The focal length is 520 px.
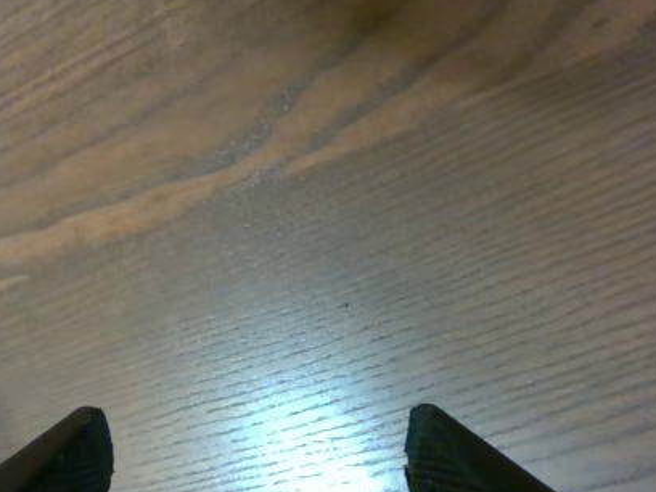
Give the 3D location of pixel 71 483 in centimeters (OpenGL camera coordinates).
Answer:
(-4.0, -3.7, -7.6)

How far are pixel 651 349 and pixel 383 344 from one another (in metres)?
0.10

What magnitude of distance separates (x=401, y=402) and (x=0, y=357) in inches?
8.09

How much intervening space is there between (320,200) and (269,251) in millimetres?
32

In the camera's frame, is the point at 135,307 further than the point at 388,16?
Yes

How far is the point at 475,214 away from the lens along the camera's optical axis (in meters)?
0.22

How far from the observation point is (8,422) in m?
0.26

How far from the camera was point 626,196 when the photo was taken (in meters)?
0.21

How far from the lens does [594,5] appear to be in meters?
0.21

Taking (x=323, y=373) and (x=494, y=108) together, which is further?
(x=323, y=373)

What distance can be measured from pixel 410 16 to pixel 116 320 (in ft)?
0.62

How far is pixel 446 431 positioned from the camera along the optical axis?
8.3 centimetres

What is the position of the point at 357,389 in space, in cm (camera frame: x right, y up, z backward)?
(1.3, -6.4, -23.5)

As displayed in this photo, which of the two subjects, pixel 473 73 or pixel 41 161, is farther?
pixel 41 161

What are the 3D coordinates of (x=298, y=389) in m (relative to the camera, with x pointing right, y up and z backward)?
(-0.014, -0.066, -0.238)

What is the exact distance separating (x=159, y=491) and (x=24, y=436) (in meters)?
0.08

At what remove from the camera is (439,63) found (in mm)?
215

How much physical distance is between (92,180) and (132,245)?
1.44 inches

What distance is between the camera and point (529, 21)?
211mm

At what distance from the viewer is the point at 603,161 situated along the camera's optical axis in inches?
8.43

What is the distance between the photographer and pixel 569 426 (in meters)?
0.23
